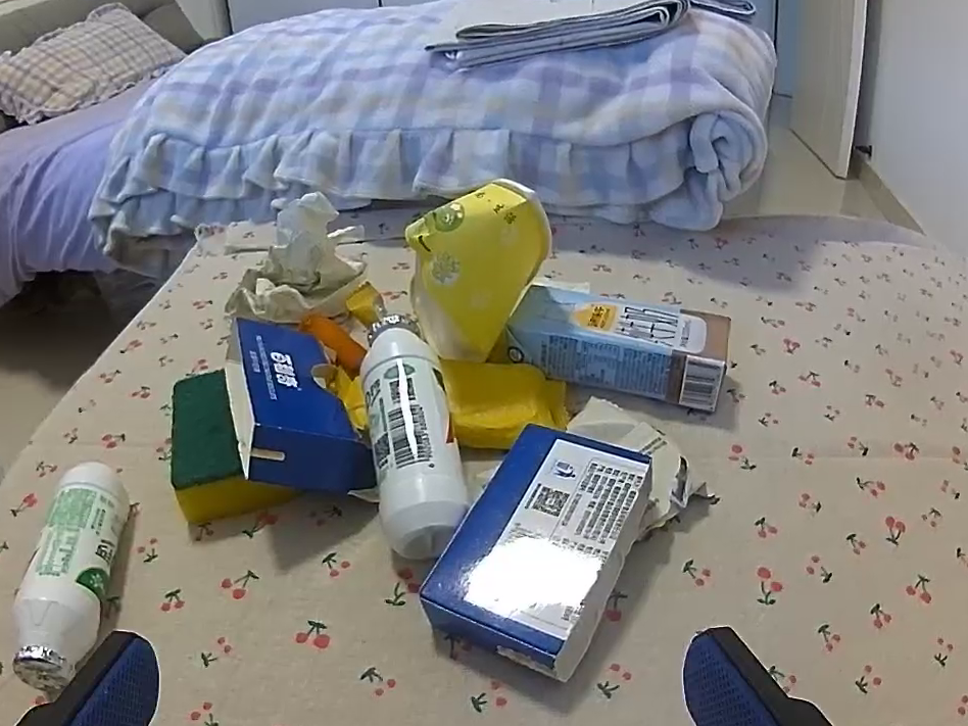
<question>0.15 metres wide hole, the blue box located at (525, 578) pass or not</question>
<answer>Yes</answer>
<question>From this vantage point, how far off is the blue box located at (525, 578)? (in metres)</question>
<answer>0.214 metres</answer>
